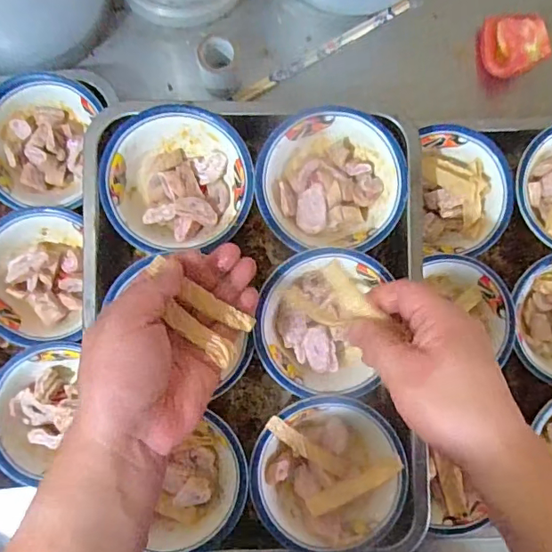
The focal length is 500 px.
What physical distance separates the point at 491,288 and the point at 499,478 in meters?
0.223

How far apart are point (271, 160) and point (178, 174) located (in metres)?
0.083

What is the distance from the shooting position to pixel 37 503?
0.280 meters

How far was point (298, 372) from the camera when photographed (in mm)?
434

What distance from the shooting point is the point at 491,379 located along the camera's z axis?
0.988 ft

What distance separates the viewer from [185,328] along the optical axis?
0.352 metres

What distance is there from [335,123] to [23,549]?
0.384 meters

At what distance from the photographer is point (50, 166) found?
1.570 ft

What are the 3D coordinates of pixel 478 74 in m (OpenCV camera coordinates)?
(0.211, -0.210, 0.523)

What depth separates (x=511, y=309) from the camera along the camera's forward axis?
0.461 metres

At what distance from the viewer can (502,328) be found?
468 mm

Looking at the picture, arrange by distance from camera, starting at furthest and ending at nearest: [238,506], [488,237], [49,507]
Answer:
[488,237]
[238,506]
[49,507]

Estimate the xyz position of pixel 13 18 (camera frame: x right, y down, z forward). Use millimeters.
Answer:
(-240, -236, 458)

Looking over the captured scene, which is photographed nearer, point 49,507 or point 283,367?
point 49,507

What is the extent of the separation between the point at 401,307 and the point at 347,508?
0.649 ft

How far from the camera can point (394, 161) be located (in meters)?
0.428

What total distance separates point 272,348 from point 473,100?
0.339m

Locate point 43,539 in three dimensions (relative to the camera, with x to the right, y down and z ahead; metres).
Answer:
(-0.124, 0.141, 0.268)

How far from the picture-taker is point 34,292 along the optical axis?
47.4cm

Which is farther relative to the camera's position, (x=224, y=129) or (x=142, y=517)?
(x=224, y=129)

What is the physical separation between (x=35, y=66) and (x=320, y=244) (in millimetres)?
333

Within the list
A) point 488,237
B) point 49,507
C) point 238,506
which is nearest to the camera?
point 49,507

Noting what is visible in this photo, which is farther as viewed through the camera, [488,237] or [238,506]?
[488,237]
